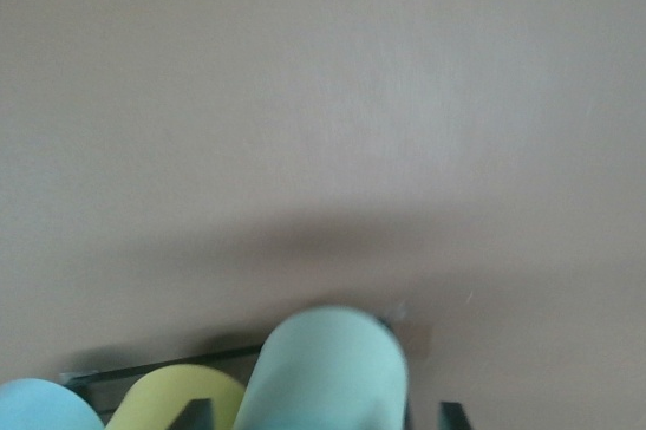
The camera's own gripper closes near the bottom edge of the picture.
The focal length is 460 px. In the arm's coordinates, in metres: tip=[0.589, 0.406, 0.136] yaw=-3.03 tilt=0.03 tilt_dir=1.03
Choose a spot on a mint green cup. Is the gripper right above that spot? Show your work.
Mint green cup: at (319, 422)
Going straight down, the gripper lands at: (329, 418)
Offset right in the image ~ -0.001 m
Offset up in the image ~ 0.005 m
Image right, in the arm's axes = (cos(yaw), sin(yaw)) = (cos(-3.03), sin(-3.03)) = (-0.994, -0.111)
Image up, in the arm's axes = (-sin(yaw), cos(yaw)) = (0.111, -0.994)
Move = offset right * image right + offset up * image up = -0.001 * (-0.994, -0.111) + 0.005 * (0.111, -0.994) = (0.002, -0.005) m
New position = tip + move = (0.589, 0.406) + (0.002, -0.005) = (0.591, 0.401) m
Distance to move = sqrt(0.002**2 + (-0.005)**2) = 0.005 m
Lined up (within 0.02 m)? 0.005 < 0.02, so yes
